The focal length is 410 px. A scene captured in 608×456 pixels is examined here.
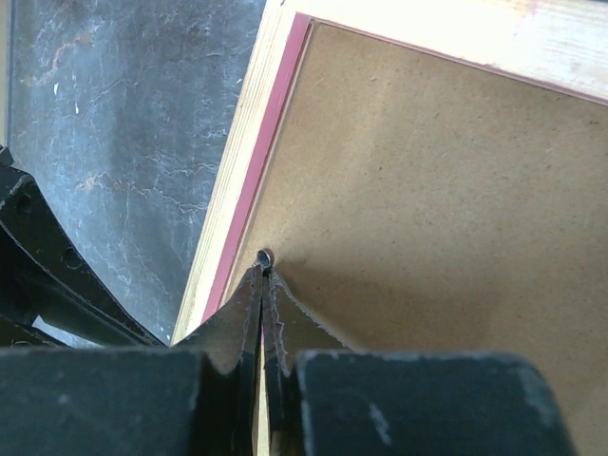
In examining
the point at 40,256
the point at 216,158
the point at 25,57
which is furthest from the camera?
the point at 25,57

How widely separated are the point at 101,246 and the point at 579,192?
0.274 metres

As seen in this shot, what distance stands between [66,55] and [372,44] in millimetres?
274

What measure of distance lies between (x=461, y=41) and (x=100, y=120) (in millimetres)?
240

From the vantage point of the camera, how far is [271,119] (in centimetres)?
14.2

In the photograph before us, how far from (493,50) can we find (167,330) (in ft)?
0.667

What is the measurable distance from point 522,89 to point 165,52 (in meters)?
0.174

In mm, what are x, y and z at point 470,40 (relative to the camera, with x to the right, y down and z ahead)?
(38, -43, 96)

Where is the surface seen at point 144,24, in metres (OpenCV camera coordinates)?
(-0.088, -0.112, 0.218)

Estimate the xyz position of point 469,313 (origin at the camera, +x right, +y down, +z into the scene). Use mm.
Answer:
(42, 22, 109)

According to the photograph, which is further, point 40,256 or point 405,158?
point 40,256

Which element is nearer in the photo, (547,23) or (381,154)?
(547,23)

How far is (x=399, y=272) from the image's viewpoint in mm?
120

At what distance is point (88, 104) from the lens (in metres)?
0.272

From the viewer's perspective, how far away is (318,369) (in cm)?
3.3

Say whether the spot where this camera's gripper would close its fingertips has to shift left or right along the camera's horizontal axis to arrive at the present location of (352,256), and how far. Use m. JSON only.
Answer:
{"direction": "right", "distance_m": 0.030}

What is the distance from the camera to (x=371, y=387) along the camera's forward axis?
0.106 ft

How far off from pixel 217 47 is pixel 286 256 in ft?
0.333

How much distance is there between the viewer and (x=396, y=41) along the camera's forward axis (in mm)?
111

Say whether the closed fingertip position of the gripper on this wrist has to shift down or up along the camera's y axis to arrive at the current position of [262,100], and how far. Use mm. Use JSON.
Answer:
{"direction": "up", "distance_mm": 61}

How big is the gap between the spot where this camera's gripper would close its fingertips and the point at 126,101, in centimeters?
15.8

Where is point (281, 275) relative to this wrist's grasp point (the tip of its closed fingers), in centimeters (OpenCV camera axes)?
(0.7, 0.0, 0.1)

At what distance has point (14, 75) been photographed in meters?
0.380

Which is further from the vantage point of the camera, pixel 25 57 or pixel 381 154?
pixel 25 57

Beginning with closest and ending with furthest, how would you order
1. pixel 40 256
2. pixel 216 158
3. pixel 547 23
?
1. pixel 547 23
2. pixel 40 256
3. pixel 216 158

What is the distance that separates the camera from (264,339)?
0.279ft

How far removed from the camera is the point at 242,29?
0.169m
